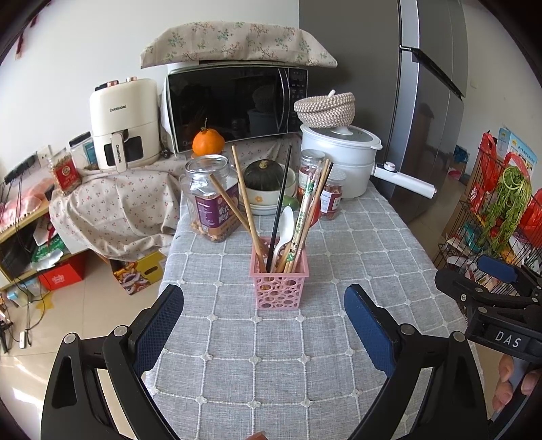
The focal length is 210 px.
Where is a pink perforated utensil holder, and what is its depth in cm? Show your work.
Position in the image: (275, 290)
Edge pixels: (252, 277), (305, 279)
Span in pixels = √((305 − 252)² + (279 − 277)²) = 53 px
Physical span ≈ 7.2 cm
Distance from the camera = focal length × physical span ÷ span in pixels = 210 × 7.2 ÷ 53 = 28.5 cm
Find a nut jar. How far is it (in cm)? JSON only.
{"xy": [213, 219], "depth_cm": 40.6}
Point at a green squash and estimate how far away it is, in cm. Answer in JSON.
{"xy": [262, 174], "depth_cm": 48.5}
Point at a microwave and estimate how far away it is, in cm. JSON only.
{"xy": [243, 100], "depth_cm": 54.8}
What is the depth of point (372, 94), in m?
0.55
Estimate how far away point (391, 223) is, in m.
0.50
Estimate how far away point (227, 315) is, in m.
0.32
